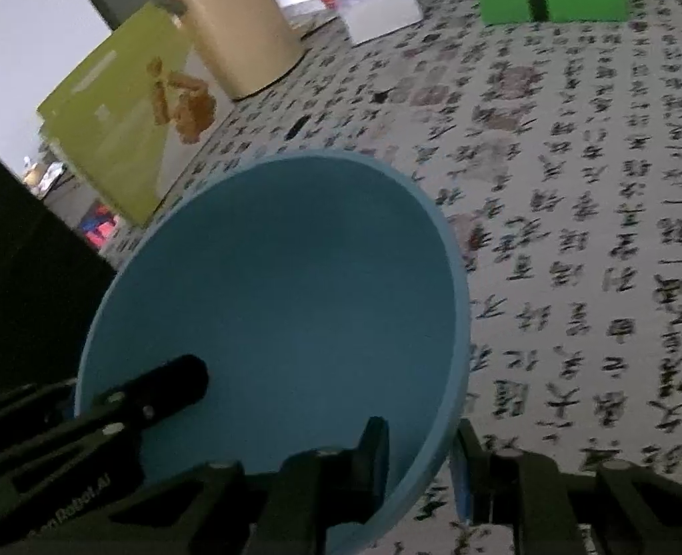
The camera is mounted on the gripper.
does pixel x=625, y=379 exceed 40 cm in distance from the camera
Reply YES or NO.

NO

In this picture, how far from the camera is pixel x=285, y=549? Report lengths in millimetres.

Approximately 60 mm.

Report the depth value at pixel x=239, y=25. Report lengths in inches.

Around 23.7 in.

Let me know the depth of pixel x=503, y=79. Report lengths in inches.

It's roughly 17.9 in from the lens.

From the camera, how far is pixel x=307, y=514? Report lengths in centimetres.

Pixel x=307, y=514 sits about 7.0 cm away.

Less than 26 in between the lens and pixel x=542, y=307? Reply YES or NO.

YES

